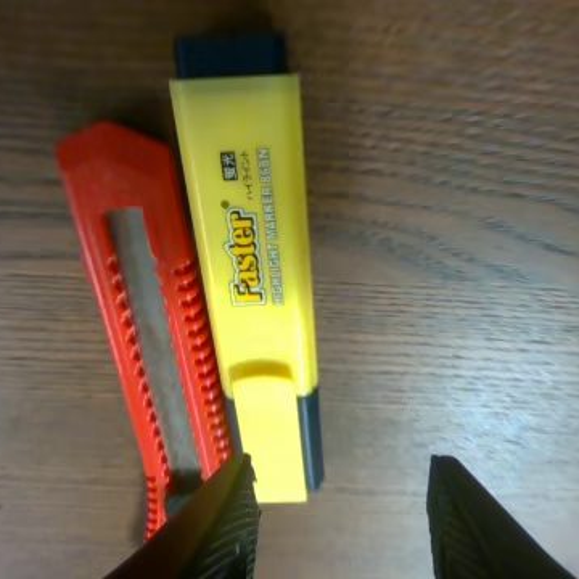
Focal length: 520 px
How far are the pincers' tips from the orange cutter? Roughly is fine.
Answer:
8 centimeters
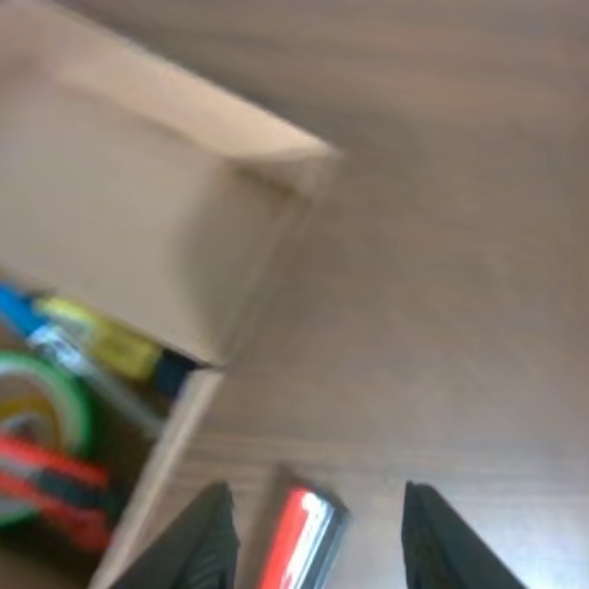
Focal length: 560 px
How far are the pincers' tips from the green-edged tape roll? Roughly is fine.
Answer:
30 centimeters
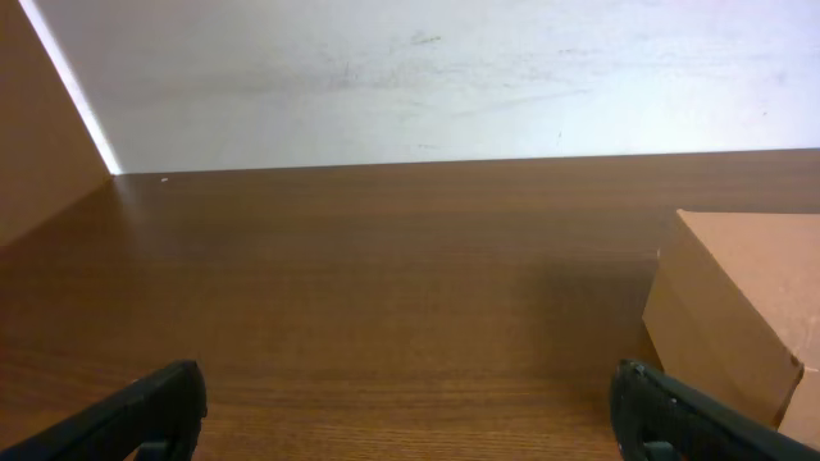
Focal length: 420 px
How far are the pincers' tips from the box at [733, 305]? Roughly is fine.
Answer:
20 centimeters
